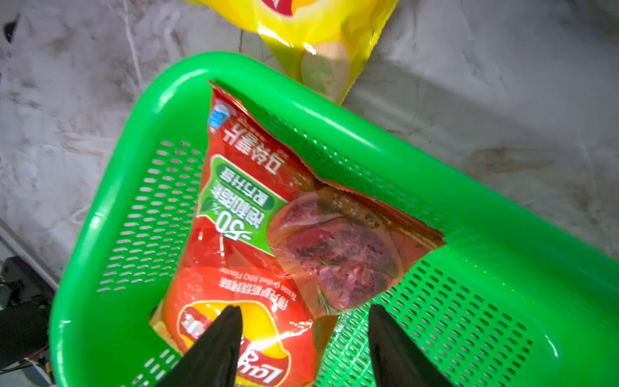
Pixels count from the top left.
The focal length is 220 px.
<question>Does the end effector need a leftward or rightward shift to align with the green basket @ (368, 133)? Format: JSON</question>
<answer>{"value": "right"}</answer>
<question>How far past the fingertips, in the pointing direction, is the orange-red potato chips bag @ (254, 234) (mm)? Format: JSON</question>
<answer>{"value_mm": 43}</answer>
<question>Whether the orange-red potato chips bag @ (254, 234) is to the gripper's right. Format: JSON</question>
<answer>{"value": false}</answer>
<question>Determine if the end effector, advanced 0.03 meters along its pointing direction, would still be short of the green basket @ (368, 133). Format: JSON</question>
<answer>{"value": true}</answer>
